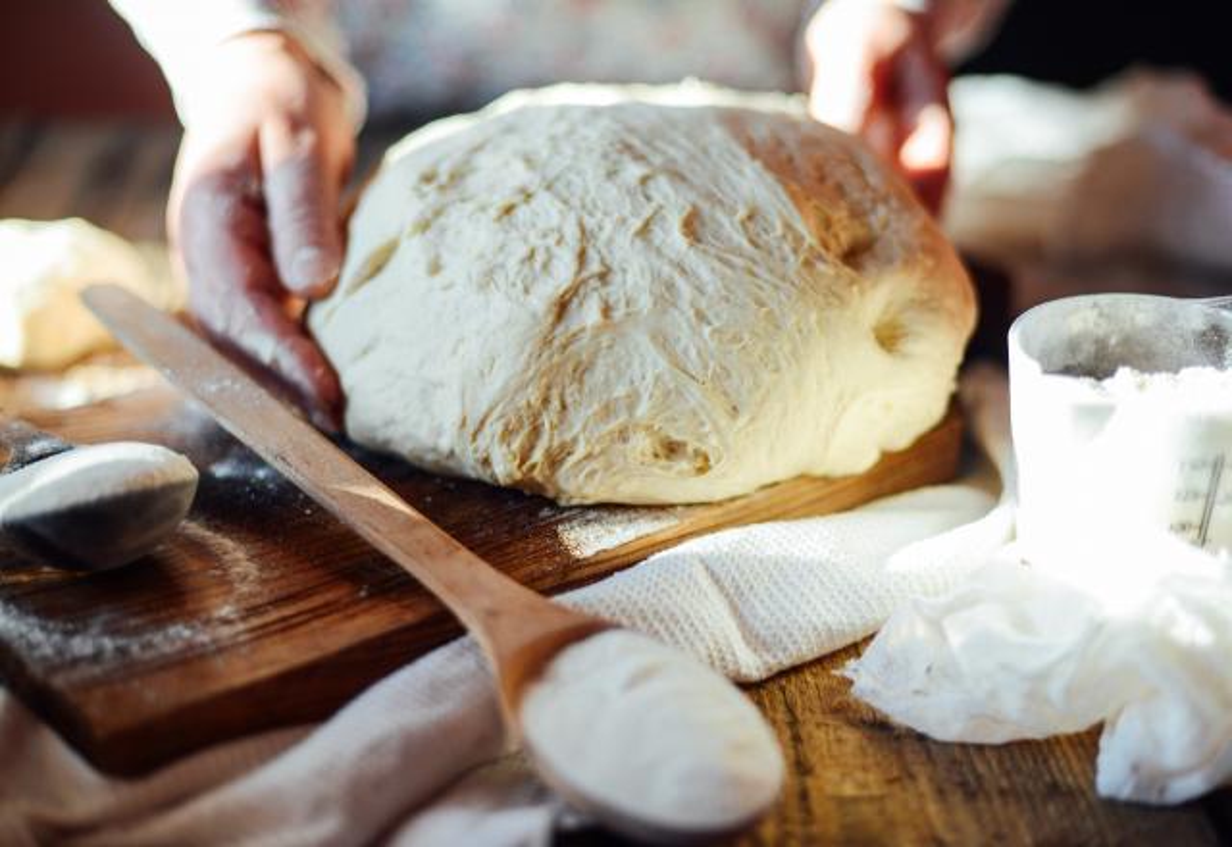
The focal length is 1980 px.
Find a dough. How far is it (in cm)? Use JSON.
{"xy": [640, 299], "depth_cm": 69.6}
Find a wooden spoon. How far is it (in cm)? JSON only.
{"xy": [384, 528], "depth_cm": 64.0}
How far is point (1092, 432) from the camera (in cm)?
61.9
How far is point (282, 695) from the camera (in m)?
0.613
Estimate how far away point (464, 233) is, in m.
0.724
